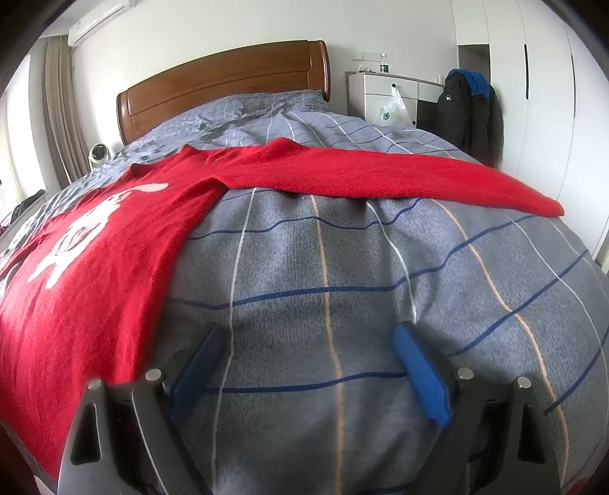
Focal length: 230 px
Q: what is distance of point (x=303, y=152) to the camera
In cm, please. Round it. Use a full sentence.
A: From the viewpoint of this photo, point (x=303, y=152) is 26 cm away.
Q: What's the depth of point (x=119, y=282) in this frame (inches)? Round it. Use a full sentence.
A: Point (x=119, y=282) appears at a camera distance of 4 in.
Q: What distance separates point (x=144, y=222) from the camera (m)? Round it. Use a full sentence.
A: The camera is separated from point (x=144, y=222) by 0.16 m.
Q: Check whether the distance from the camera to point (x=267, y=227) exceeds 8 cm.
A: yep
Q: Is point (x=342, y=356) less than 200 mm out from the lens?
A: yep
